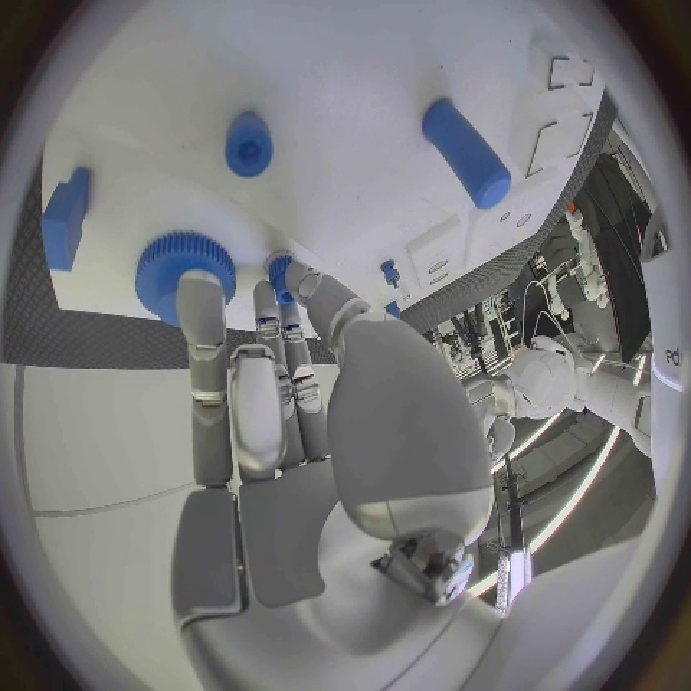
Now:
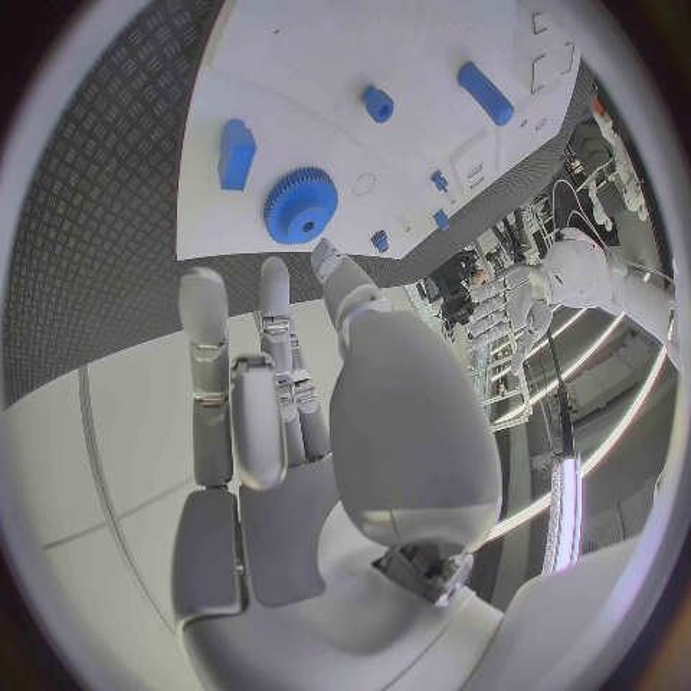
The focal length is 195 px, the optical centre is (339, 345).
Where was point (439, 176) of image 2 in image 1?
[391, 267]
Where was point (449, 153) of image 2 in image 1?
[407, 241]
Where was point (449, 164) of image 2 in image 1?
[406, 255]
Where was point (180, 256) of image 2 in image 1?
[62, 306]
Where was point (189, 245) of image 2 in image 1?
[66, 296]
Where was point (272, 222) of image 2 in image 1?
[142, 298]
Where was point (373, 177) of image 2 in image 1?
[293, 257]
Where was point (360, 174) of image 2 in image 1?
[271, 251]
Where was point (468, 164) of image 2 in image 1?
[430, 258]
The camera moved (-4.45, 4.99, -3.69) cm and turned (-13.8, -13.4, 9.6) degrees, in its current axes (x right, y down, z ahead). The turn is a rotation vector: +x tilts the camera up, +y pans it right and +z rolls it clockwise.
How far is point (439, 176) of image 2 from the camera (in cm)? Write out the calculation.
In image 1: (391, 267)
Lens distortion: too large to triangulate
Depth by eye ≈ 17.6 cm
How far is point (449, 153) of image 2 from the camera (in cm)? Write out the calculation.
In image 1: (407, 241)
Lens distortion: too large to triangulate
Depth by eye ≈ 15.0 cm
